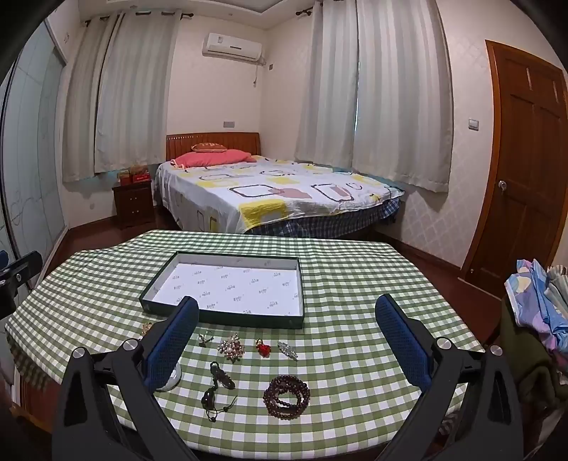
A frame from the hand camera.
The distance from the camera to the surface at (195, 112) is 2.328 meters.
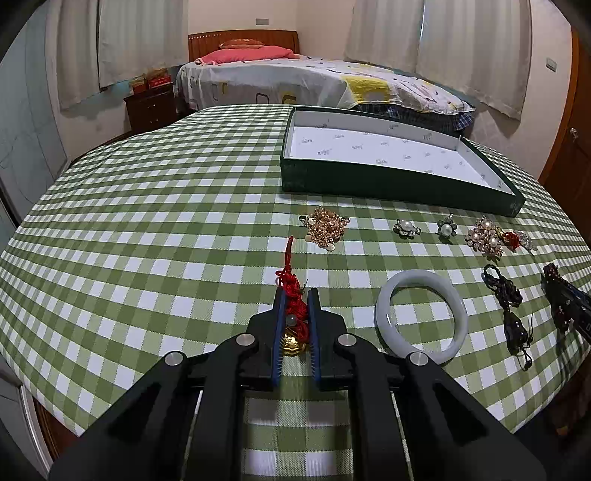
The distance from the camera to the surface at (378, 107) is 0.635 meters.
